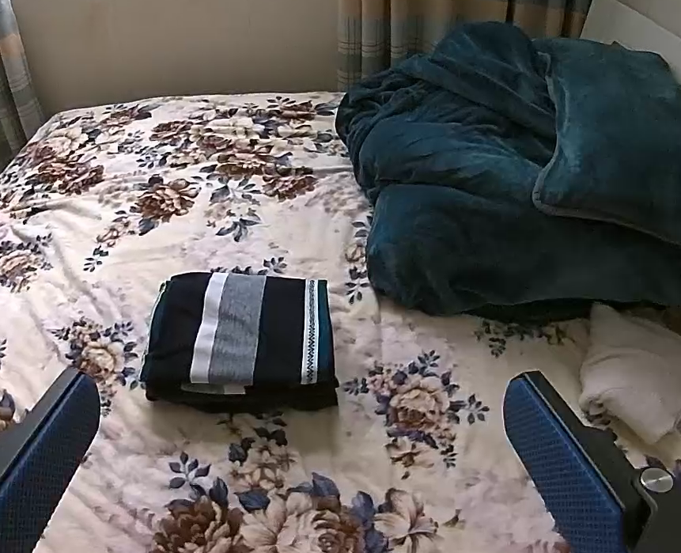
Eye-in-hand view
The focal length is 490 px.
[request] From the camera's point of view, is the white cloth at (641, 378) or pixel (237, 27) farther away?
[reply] pixel (237, 27)
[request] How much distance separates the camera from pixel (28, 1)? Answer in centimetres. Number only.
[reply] 122.4
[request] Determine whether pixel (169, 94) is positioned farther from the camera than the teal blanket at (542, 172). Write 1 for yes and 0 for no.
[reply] 1
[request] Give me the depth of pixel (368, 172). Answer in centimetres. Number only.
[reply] 96.6
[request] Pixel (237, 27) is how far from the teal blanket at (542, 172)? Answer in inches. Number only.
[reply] 45.2
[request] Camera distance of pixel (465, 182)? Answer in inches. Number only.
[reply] 29.8
